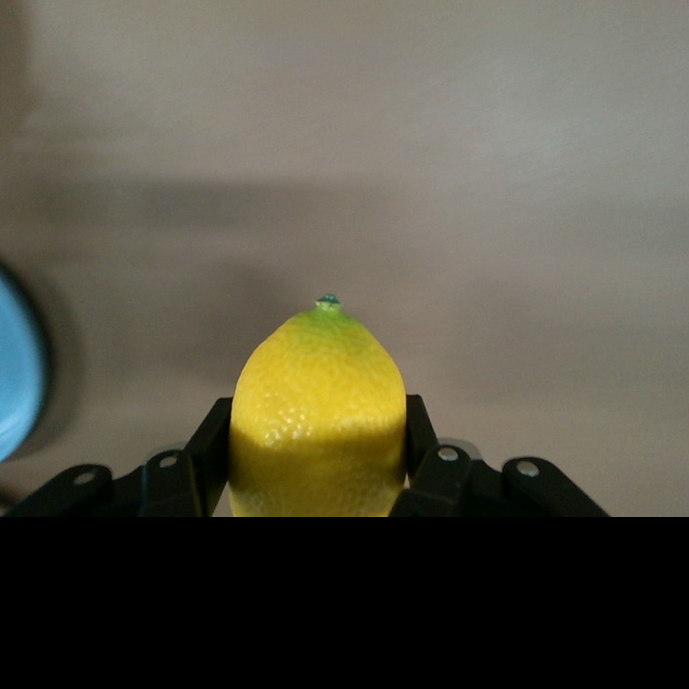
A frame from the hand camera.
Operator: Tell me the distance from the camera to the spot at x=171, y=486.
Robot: 0.100 meters
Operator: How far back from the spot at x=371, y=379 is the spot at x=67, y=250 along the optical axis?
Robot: 0.162 meters
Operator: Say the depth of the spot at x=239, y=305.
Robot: 0.285 meters
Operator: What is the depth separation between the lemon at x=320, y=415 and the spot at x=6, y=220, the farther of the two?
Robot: 0.172 meters
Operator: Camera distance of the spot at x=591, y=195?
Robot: 0.251 meters
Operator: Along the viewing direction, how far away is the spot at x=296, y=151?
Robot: 0.259 meters
